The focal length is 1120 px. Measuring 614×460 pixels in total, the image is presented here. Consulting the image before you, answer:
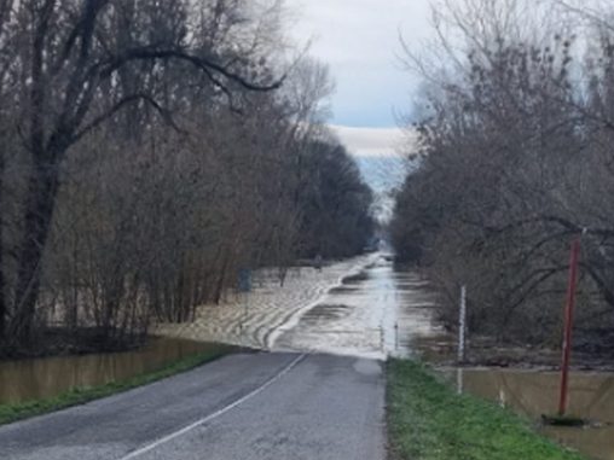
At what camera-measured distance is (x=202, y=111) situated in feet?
169

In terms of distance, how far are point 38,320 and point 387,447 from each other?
21195 millimetres

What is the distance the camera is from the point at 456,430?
1636 centimetres

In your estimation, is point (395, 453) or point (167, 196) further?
point (167, 196)

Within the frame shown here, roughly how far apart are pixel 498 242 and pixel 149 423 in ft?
60.7

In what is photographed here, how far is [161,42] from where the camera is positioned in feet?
116

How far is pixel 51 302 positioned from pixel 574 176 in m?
16.1

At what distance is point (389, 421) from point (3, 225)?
719 inches

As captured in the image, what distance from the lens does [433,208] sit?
53.4 meters

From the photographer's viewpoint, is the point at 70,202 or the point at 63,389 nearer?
the point at 63,389

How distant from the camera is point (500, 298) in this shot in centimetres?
3365

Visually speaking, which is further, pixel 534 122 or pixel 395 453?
pixel 534 122

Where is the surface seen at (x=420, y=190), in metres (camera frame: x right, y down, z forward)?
(5.39, -1.90, 53.46)

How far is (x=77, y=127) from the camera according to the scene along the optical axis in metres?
34.2

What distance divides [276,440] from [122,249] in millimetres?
21979

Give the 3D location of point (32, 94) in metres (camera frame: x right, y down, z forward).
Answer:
(-7.85, -3.87, 32.26)

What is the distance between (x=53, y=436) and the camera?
14.2 m

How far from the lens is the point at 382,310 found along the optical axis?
5264 centimetres

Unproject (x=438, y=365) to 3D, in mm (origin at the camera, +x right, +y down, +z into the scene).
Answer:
(3485, 3598, 29785)

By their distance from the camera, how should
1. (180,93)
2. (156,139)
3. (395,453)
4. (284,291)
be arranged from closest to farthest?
(395,453) → (156,139) → (180,93) → (284,291)

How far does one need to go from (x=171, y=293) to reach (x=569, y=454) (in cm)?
2960

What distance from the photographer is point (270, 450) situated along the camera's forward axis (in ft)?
42.8

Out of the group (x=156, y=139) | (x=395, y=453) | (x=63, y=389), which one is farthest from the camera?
(x=156, y=139)
